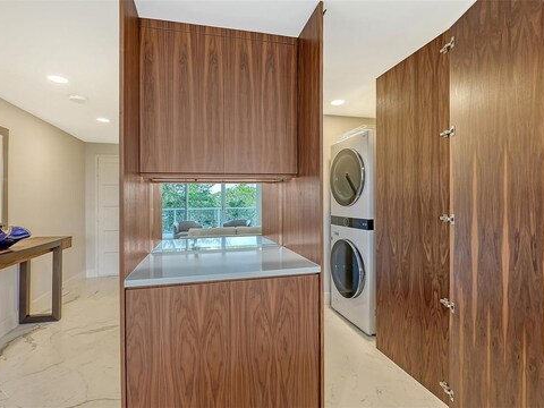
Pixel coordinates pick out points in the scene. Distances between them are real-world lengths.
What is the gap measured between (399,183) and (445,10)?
1019 millimetres

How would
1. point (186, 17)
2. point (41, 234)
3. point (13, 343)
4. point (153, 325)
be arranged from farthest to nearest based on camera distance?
point (41, 234)
point (13, 343)
point (186, 17)
point (153, 325)

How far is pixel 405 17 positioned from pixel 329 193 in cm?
181

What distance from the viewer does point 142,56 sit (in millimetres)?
1551

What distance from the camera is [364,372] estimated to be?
6.75 feet

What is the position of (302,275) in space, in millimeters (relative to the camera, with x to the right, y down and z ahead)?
(146, 359, 1437)

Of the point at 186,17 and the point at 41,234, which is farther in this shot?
the point at 41,234

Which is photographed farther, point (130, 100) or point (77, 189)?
point (77, 189)

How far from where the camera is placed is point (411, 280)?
199 cm

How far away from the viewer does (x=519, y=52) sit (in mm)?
1110

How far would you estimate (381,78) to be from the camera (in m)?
2.27

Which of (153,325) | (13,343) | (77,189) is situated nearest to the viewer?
(153,325)

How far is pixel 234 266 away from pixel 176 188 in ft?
3.36

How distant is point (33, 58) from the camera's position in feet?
6.01

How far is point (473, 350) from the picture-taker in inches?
53.7

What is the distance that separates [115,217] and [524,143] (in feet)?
16.2

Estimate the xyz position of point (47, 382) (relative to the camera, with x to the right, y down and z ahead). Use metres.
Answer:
(-1.54, 1.22, 1.89)

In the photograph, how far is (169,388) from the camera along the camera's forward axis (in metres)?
1.25

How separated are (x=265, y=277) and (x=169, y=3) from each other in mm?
1443

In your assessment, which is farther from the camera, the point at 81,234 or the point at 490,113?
the point at 81,234

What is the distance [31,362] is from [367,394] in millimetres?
2478

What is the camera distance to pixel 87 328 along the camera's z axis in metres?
2.71

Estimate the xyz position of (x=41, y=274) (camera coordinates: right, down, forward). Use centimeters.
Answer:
(-267, 82, 319)
